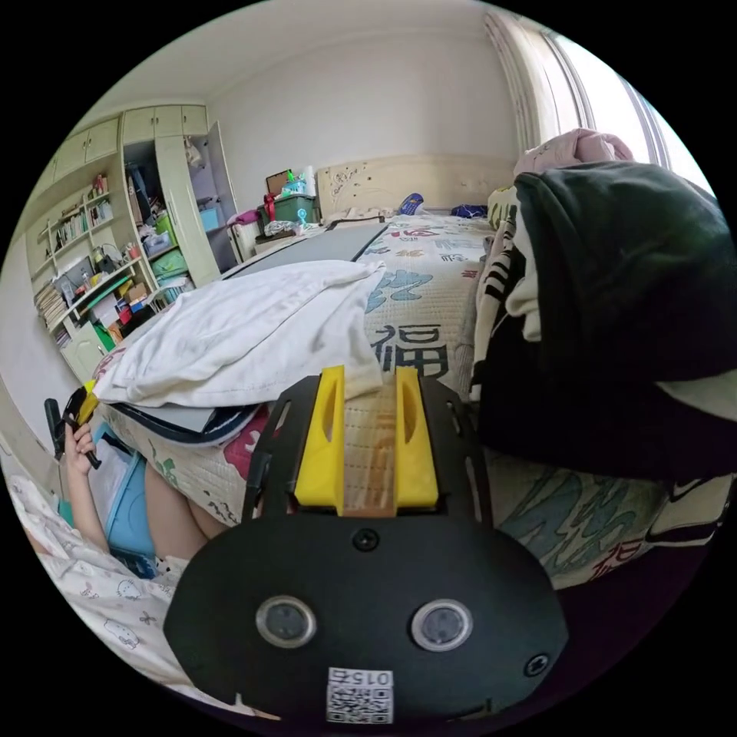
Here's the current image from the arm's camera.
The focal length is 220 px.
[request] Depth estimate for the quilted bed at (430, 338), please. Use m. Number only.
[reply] 0.400
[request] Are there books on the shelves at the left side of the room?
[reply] Yes, there are.
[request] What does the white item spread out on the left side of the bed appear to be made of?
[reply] Fabric.
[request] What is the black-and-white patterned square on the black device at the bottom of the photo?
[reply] It is a QR code label.
